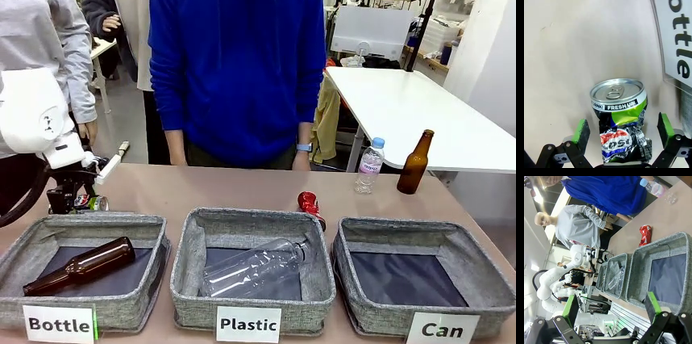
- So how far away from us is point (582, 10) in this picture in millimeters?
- Roughly 128 mm
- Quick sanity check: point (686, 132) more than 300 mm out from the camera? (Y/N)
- N
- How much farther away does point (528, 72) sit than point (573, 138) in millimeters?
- Roughly 50 mm
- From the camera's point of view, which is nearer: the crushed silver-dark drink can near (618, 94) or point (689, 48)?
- Point (689, 48)
